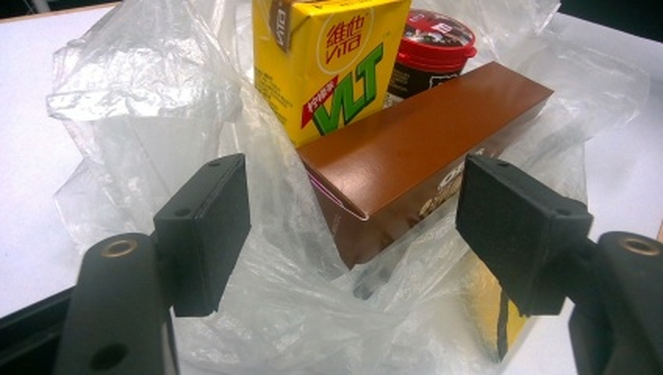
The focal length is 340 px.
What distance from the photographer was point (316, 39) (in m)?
0.14

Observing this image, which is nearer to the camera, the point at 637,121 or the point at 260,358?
the point at 260,358

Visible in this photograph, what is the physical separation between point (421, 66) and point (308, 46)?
98 mm

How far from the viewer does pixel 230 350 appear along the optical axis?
0.14 meters

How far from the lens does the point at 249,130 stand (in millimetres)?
154

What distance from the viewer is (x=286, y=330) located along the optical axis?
14.1cm

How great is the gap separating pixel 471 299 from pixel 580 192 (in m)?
0.13

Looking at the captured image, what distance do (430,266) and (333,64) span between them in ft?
0.32

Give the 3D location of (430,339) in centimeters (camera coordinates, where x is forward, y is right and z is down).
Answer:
(15.0, 4.4, 6.8)

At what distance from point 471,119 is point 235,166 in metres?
0.14

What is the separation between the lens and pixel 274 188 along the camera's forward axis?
15.1 cm

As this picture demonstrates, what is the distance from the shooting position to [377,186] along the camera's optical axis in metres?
0.14

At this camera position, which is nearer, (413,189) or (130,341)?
(130,341)

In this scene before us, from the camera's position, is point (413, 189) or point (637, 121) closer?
point (413, 189)

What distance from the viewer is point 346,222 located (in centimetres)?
14.1

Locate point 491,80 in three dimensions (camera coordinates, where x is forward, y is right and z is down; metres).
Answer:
(0.223, 0.106, -0.071)

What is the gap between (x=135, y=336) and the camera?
52mm

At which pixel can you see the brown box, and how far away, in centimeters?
(421, 136), 17.2 centimeters
